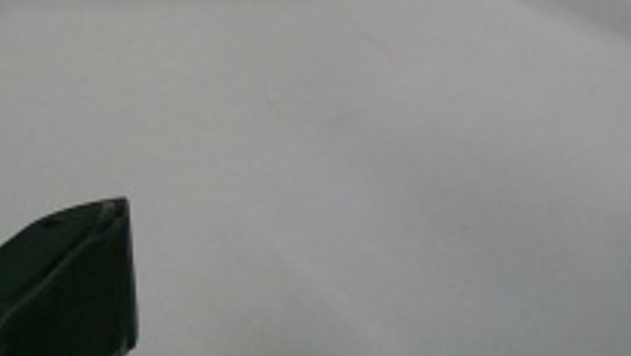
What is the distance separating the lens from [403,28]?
200mm

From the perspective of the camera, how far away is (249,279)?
0.155m

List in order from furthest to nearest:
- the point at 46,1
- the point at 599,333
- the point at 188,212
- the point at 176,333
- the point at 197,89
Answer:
the point at 46,1 > the point at 197,89 > the point at 188,212 > the point at 176,333 > the point at 599,333

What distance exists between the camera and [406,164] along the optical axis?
0.546 ft

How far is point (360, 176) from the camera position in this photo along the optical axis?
0.167 m

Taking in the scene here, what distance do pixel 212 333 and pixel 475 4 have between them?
0.126 metres

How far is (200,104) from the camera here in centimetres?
19.8

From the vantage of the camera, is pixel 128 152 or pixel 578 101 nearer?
pixel 578 101

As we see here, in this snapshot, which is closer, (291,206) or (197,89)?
(291,206)

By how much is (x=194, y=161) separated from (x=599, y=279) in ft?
0.354

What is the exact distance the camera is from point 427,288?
143mm

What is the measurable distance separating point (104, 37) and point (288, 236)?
0.114 m

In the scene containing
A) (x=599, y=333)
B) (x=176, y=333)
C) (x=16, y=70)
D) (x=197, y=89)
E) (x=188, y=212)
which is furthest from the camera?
(x=16, y=70)

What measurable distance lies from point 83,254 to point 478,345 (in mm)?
88

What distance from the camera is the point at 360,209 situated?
0.161 metres

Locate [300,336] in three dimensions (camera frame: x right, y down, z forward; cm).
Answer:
(-0.3, 3.4, 14.3)

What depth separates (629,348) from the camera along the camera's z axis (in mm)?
125

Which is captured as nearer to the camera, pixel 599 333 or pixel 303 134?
pixel 599 333

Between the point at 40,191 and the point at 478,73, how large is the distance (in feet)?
0.416

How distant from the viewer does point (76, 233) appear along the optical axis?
0.073m

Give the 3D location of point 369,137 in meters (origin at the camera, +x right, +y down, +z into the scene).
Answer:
(0.015, -0.011, 0.175)

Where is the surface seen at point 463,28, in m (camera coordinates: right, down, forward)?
(0.045, -0.045, 0.194)

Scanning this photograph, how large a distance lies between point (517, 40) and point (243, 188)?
0.089 metres
